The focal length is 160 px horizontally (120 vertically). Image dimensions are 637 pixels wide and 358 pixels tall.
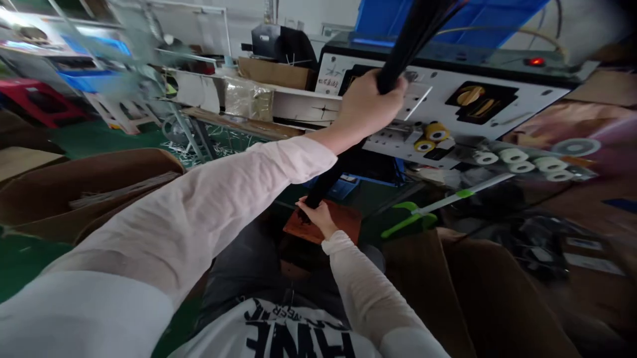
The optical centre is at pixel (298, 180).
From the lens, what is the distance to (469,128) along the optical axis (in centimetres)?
34.0

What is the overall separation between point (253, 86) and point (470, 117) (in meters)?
0.489

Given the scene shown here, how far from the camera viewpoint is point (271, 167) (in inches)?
6.15

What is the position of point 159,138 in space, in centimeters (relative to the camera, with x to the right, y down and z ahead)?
(-164.0, -65.2, 183.9)

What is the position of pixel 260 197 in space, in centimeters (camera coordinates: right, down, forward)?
(-4.0, 2.3, 16.7)

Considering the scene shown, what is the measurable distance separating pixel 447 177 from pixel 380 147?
57.37 inches

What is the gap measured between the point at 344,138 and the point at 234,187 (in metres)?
0.129

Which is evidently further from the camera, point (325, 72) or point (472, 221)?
point (472, 221)

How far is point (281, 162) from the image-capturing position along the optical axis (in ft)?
0.511

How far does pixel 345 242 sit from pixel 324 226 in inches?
2.71

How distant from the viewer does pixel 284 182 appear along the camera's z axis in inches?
6.69

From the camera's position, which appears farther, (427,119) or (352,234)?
(352,234)

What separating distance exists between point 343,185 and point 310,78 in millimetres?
938

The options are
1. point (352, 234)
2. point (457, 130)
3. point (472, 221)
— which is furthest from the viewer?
point (472, 221)

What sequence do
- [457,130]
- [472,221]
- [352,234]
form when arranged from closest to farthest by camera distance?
[457,130], [352,234], [472,221]

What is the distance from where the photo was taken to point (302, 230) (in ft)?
1.830

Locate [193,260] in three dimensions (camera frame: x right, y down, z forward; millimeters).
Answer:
(-88, 89, 132)

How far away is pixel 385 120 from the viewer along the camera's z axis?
16.5cm

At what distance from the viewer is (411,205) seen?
1.160 meters

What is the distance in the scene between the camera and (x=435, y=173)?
511 millimetres

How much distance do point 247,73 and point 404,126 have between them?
475mm

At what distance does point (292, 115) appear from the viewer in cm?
44.4

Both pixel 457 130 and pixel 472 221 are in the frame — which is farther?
pixel 472 221
